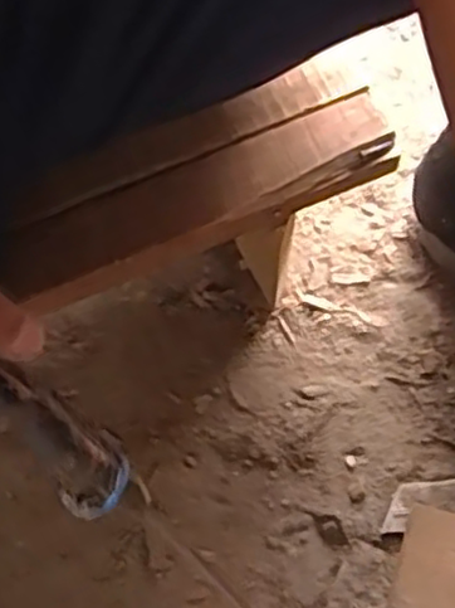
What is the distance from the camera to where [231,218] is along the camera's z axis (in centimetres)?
45.0

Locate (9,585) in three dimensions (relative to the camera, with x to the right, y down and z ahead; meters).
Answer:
(-0.144, 0.186, 0.516)

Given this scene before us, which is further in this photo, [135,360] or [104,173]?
[135,360]

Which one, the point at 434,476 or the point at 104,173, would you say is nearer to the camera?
the point at 104,173

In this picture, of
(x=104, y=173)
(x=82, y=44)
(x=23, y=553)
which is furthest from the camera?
(x=23, y=553)

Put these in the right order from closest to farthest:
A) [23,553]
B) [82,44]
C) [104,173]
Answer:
[82,44] < [104,173] < [23,553]

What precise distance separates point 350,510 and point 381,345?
4.60 inches

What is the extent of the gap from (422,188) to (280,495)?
22.8 cm

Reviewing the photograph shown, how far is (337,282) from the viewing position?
0.585m

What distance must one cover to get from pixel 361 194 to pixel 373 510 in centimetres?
23.0

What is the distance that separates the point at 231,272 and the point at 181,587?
219mm

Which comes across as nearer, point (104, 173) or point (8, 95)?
point (8, 95)

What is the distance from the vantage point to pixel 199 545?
526 millimetres

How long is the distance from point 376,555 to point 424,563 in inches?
3.48

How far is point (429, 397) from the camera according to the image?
561mm

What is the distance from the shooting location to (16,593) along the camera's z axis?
515 mm

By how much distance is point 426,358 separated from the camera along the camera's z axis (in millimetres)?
568

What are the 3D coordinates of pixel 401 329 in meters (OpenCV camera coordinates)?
(0.122, 0.019, 0.575)

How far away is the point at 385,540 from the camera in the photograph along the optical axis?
531mm

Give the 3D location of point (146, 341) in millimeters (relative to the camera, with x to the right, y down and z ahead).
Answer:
(-57, 27, 569)

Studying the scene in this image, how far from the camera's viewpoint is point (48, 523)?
0.527m

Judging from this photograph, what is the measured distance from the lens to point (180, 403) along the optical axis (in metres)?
0.551

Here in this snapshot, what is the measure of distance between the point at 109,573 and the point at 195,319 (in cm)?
18.4
